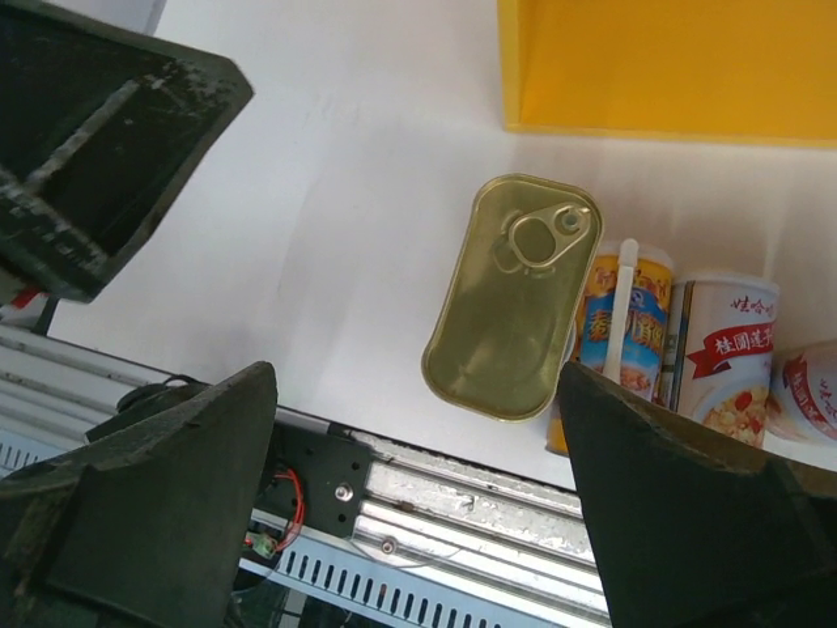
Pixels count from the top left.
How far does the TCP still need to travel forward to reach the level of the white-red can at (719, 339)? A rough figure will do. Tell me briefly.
10 centimeters ahead.
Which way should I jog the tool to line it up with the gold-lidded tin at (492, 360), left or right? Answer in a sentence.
Pretty sure it's right.
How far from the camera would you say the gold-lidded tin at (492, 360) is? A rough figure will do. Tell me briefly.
Roughly 21 centimeters.
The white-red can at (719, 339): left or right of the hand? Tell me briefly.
Right.
